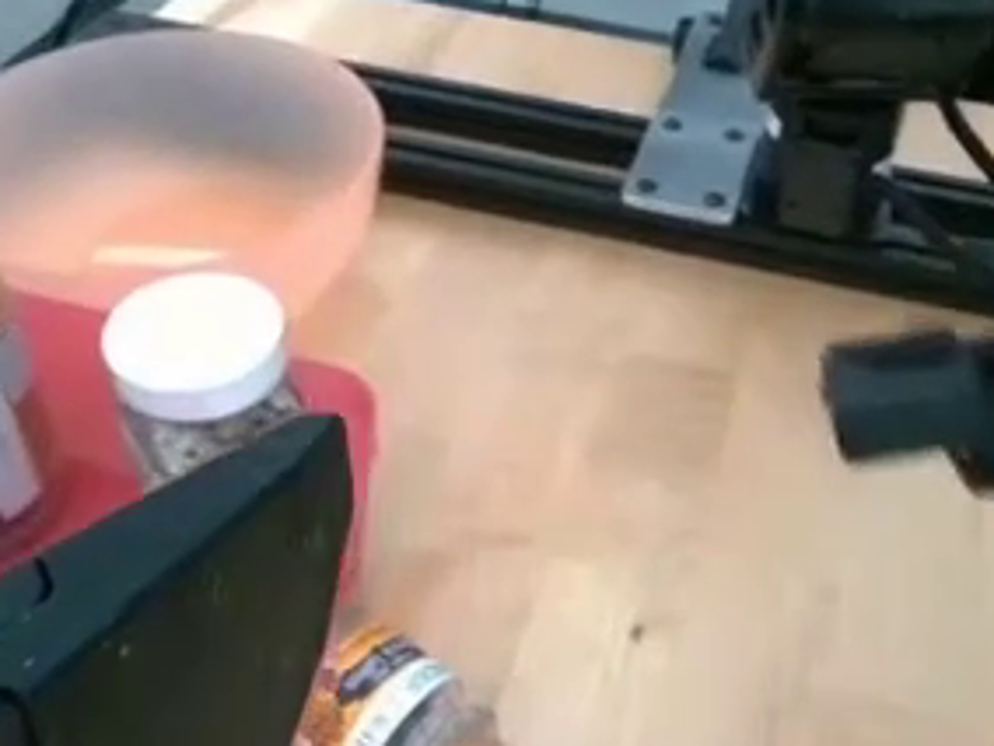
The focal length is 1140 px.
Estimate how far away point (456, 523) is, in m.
0.382
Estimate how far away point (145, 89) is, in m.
0.490
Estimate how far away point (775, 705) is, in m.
0.337
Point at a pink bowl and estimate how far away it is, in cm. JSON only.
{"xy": [159, 152], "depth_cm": 49.6}
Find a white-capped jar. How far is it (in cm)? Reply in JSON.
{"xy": [197, 323], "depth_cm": 29.5}
